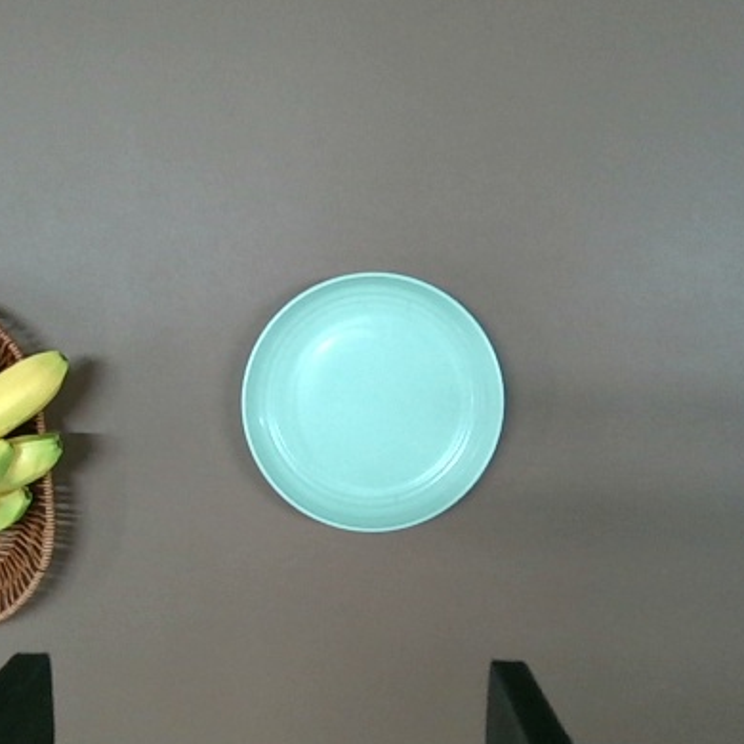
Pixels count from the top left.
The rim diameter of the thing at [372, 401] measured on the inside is 187mm.
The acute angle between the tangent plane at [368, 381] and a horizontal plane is 0 degrees.
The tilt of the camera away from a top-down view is 5 degrees.
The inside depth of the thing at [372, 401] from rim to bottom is 18mm.
